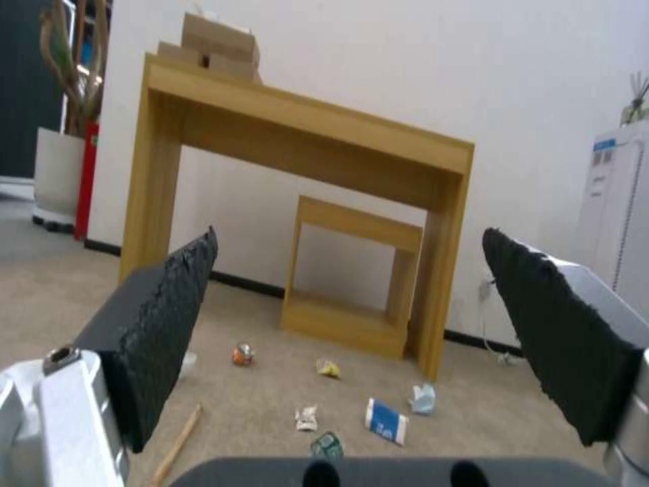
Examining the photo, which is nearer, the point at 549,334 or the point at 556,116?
the point at 549,334

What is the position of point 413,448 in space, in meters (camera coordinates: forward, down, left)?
(0.939, 0.444, -0.260)

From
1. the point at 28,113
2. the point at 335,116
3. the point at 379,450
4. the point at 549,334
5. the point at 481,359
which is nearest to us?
the point at 549,334

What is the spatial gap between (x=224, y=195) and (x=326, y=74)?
82.9 cm

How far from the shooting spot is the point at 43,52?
2.037m

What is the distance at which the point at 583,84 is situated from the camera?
2.004 m

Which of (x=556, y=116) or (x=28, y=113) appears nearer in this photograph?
(x=556, y=116)

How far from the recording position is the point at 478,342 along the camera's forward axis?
2.069 meters

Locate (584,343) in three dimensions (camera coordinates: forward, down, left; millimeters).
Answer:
(85, 19, -69)

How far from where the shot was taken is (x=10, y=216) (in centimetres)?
219.7

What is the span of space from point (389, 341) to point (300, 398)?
63.3cm

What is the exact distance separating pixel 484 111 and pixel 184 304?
2.255 metres

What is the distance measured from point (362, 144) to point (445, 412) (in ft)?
2.785

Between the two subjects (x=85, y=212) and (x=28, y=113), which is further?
(x=28, y=113)

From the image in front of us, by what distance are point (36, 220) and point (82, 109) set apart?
2.072ft

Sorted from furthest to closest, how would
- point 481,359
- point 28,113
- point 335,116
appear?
point 28,113, point 481,359, point 335,116

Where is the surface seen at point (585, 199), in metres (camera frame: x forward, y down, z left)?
(1.679, -0.180, -1.373)

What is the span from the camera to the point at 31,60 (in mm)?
2514

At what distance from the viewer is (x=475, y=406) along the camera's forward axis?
1.302 m

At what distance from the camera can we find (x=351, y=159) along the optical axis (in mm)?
1690

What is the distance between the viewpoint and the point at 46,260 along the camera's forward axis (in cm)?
160.3

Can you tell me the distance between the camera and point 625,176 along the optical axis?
58.17 inches

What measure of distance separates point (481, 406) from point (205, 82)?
1.496 m
